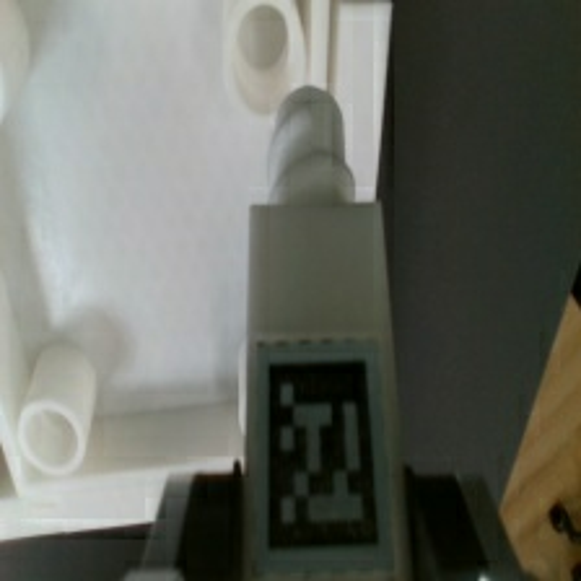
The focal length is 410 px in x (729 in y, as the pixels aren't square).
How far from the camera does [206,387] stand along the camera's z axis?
256 millimetres

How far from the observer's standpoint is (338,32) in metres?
0.180

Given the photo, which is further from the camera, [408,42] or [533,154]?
[533,154]

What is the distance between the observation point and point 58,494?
0.239 meters

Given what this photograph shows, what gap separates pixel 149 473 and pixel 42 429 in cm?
6.0

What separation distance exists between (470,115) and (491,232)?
50mm

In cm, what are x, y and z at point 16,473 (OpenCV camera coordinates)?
(-16.0, 6.1, 23.7)

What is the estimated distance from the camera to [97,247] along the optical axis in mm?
214

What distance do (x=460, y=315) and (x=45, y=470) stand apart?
10.10 inches

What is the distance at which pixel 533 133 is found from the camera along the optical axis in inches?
8.86

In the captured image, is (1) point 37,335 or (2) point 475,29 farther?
(1) point 37,335

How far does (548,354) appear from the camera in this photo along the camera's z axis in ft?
0.946

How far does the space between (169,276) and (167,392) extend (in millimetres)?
50

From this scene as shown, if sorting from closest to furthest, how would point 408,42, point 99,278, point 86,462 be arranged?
point 408,42 → point 99,278 → point 86,462

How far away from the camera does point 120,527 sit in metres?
0.293

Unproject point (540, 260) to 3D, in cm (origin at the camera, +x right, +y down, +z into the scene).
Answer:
(15.4, -0.9, 25.7)

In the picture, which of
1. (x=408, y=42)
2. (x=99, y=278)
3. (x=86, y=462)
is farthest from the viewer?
(x=86, y=462)

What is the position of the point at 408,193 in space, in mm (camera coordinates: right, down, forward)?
(63, -29, 229)

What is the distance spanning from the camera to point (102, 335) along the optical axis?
0.768ft

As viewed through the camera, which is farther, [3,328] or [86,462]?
[86,462]

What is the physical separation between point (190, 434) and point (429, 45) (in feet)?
0.591

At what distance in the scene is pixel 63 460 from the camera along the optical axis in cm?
23.6

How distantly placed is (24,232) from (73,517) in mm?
99
